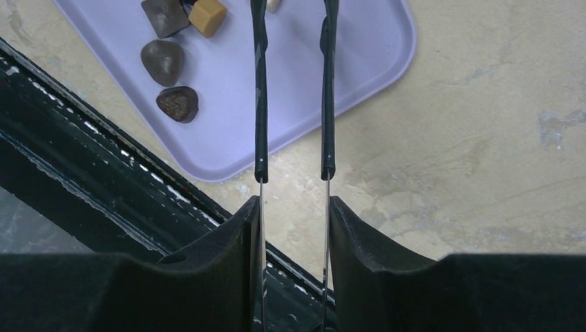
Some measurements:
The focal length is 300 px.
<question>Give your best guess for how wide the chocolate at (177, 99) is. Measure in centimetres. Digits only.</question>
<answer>3</answer>
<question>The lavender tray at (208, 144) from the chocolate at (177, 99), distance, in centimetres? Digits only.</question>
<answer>5</answer>
